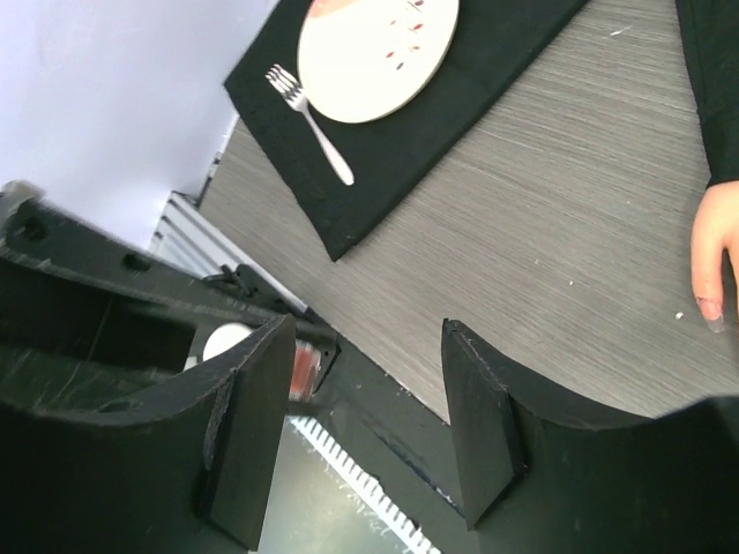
The plate @ <371, 54>, the black sleeve: which is nearer to the fingertips?
1: the plate 2: the black sleeve
Answer:
2
